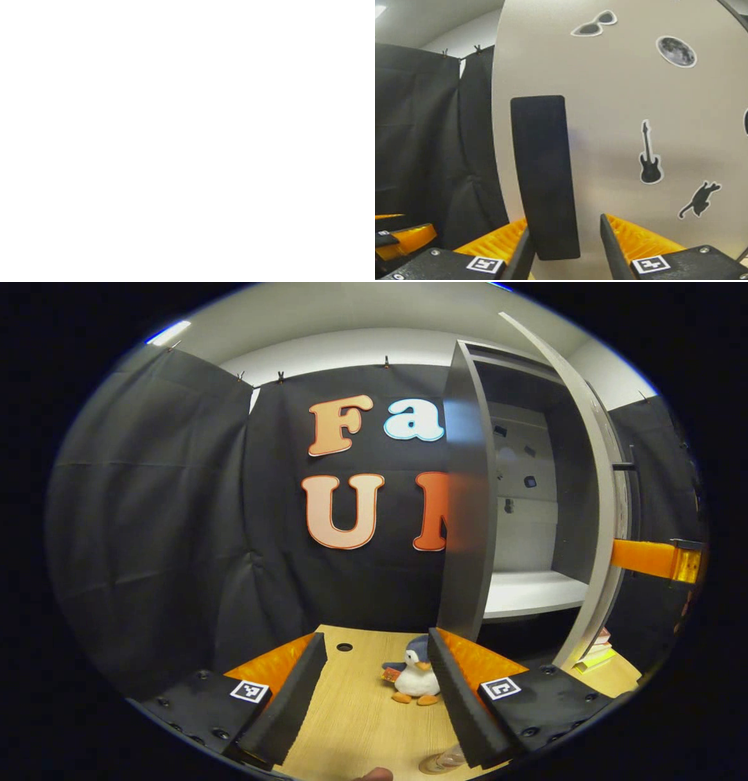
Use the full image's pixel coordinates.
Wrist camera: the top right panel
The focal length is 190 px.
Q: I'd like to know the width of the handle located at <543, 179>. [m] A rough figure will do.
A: 0.04 metres or so.
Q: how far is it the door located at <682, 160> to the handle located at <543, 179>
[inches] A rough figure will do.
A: Approximately 5 inches.
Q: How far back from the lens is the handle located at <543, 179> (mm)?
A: About 125 millimetres from the camera.
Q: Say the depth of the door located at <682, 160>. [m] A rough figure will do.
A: Close to 0.15 metres.
